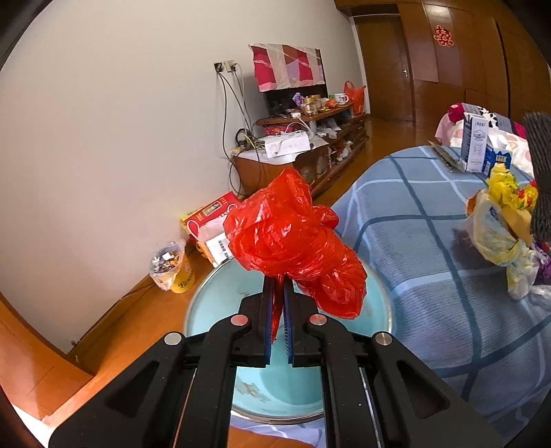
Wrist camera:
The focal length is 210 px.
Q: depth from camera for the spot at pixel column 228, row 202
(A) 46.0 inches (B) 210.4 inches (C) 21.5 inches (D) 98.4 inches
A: A
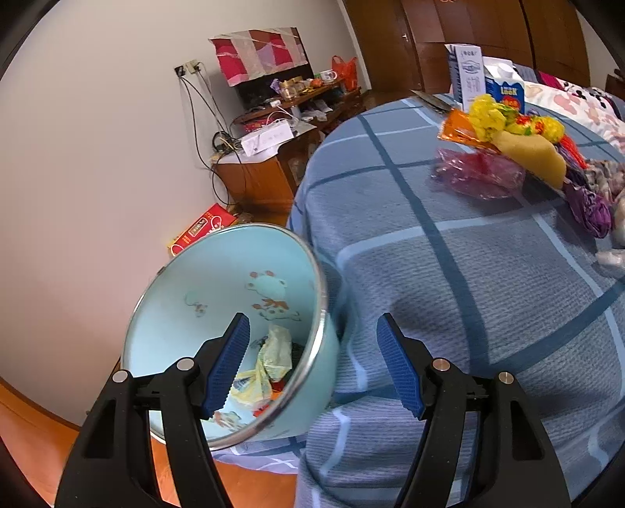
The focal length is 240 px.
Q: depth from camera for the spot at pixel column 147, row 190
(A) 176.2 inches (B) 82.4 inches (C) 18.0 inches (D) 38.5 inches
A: D
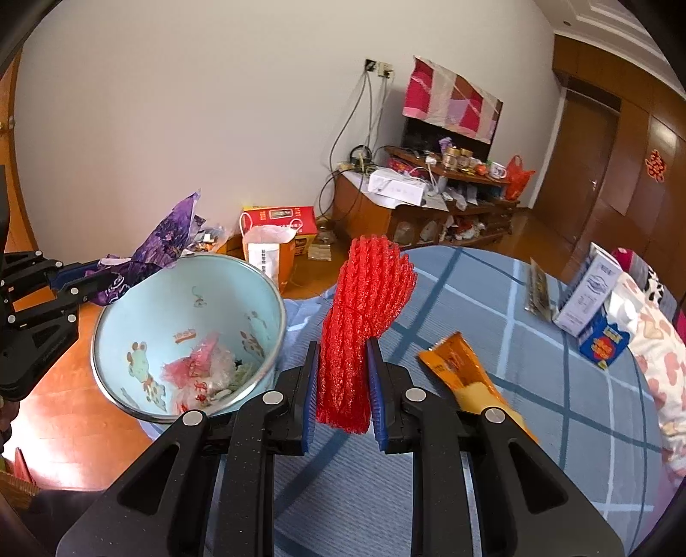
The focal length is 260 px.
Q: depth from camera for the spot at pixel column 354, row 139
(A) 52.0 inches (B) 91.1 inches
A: A
